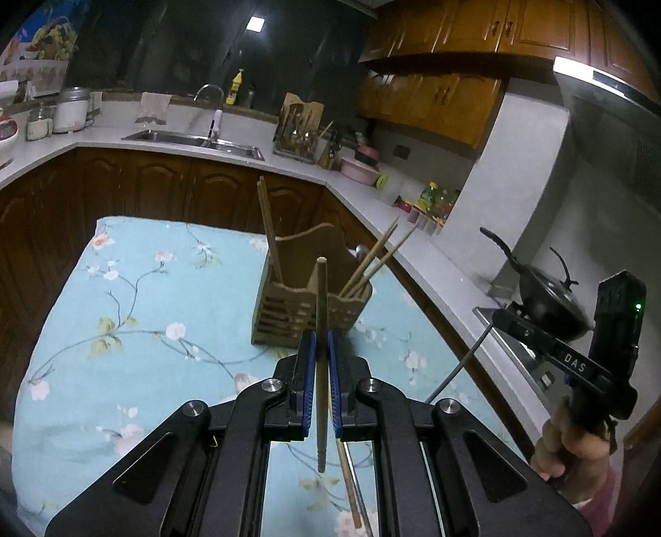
<question>Estimate the distance between the camera and the wooden chopstick at (322, 331).
[A] 27.8 inches [B] 4.7 inches [C] 15.3 inches [D] 8.5 inches</question>
<answer>[B]</answer>
<question>Estimate the distance between the camera and the surface at (276, 476).
[A] 5.3 inches [B] 12.5 inches [C] 8.2 inches</question>
<answer>[C]</answer>
<question>Estimate the distance between the camera and the surface at (405, 419).
[A] 2.4 inches [B] 3.5 inches</question>
<answer>[A]</answer>
<question>Estimate the distance between the camera and the surface at (171, 143).
[A] 65.5 inches [B] 26.6 inches [C] 41.8 inches [D] 17.0 inches</question>
<answer>[C]</answer>
